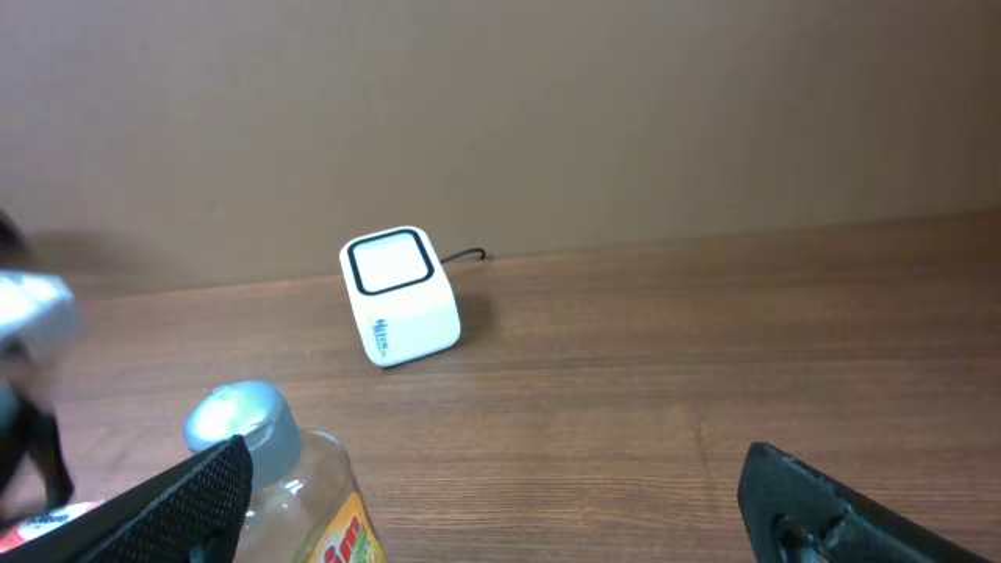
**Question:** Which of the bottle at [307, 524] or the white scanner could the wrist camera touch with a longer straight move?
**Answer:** the white scanner

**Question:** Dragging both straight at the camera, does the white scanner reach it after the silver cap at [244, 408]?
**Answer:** yes

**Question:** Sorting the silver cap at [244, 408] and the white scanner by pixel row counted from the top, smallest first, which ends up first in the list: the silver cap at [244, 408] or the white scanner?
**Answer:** the white scanner

